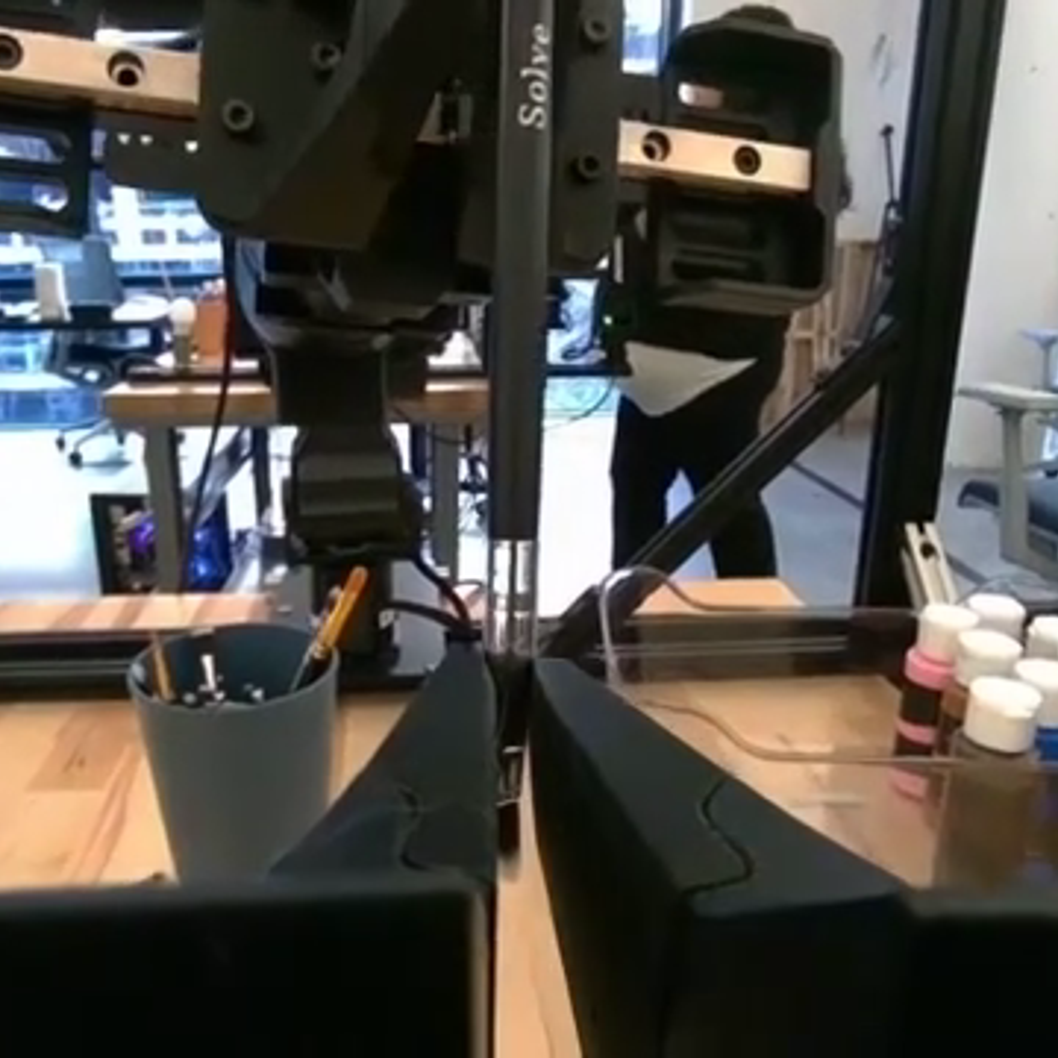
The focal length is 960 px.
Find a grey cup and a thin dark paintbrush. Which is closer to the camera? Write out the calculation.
Grey cup: at (230, 756), depth ≈ 36.4 cm
Thin dark paintbrush: at (518, 351), depth ≈ 10.4 cm
Comparison: 10.4 < 36.4
Answer: thin dark paintbrush
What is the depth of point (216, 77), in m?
0.155
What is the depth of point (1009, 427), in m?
2.020
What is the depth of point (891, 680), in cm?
62.7
